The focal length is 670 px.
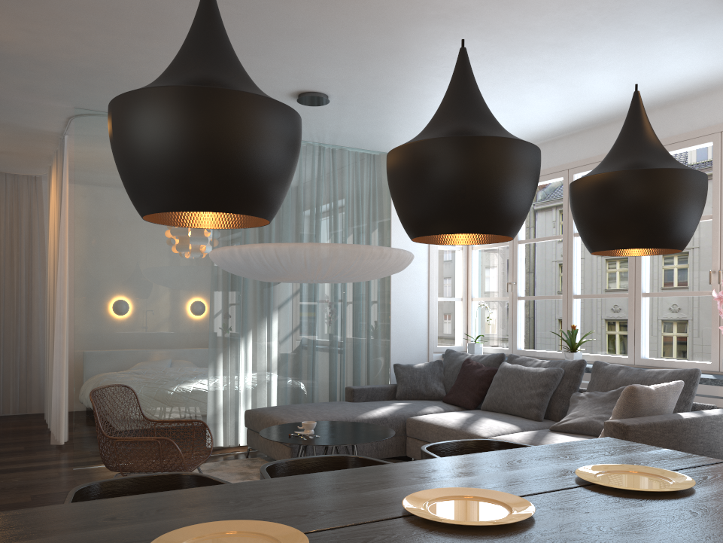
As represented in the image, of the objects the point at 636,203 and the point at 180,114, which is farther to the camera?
the point at 636,203

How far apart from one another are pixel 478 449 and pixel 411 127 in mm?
3507

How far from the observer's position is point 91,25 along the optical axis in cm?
376

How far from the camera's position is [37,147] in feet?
21.2

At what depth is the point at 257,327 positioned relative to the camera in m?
5.83

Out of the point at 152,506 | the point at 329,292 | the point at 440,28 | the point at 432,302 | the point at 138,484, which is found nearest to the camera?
the point at 152,506

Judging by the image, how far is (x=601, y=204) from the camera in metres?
2.04

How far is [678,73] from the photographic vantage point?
444 centimetres

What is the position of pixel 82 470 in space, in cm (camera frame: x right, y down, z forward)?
(-215, 153, 502)

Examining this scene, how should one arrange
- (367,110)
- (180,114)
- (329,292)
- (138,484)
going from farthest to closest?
(329,292) → (367,110) → (138,484) → (180,114)

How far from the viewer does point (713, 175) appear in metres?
4.67

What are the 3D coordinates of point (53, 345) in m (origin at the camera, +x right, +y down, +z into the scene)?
(-2.97, 0.71, 6.36)

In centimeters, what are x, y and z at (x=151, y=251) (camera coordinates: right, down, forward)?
(-171, -16, 543)

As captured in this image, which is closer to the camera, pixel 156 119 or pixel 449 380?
pixel 156 119

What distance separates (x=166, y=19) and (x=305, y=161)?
2546mm

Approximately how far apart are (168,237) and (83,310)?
2.89ft

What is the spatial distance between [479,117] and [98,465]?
4553 mm

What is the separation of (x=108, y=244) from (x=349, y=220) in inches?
85.8

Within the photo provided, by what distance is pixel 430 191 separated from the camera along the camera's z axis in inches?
65.3

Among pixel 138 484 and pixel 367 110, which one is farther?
pixel 367 110

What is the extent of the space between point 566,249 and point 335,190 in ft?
7.06

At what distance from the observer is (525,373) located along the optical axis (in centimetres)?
510

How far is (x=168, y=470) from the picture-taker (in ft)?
13.8
